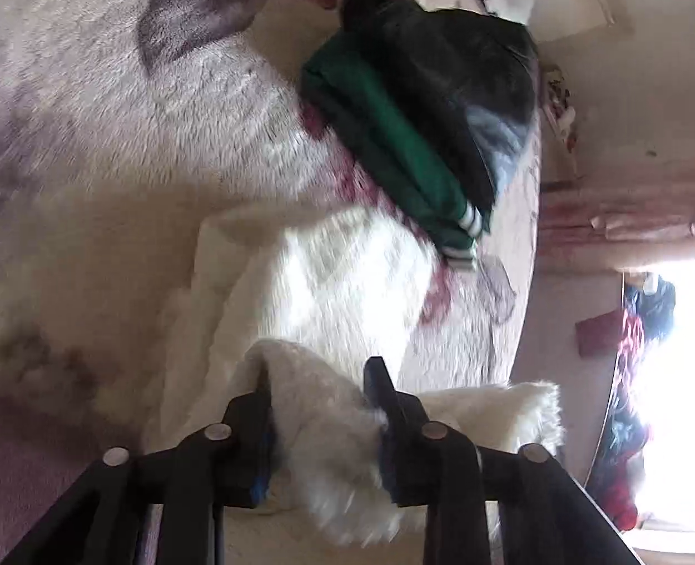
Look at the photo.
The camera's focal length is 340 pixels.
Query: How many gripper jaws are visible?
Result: Two jaws
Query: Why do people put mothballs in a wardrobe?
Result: To keep moths off clothes
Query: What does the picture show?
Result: A black two-jawed gripper holds a fuzzy white garment over a plush patterned bedspread, with dark folded clothes nearby and a bright window at the side.
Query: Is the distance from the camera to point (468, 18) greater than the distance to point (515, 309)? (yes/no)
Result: no
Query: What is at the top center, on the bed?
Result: It is a pile of folded clothes in black and dark green.
